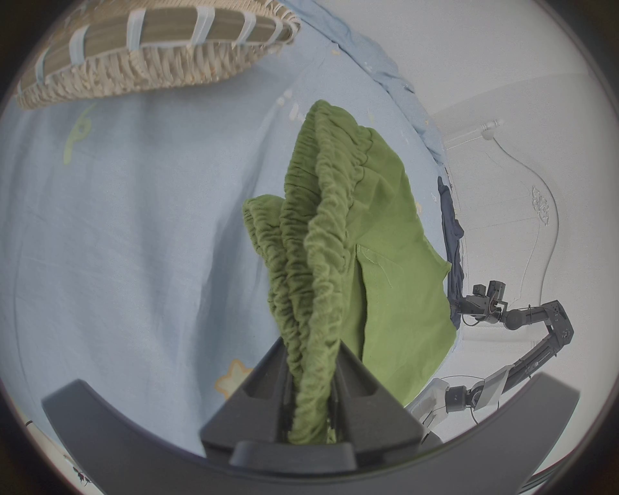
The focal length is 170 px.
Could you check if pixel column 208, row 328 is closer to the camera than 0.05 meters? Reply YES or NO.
NO
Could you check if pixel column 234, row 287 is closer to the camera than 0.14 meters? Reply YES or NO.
YES
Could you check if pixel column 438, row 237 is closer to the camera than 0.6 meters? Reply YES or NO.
YES
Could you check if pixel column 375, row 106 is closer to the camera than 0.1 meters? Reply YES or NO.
NO
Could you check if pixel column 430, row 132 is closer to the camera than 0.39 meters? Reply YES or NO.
NO
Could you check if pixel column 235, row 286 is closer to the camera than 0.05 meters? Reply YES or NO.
NO
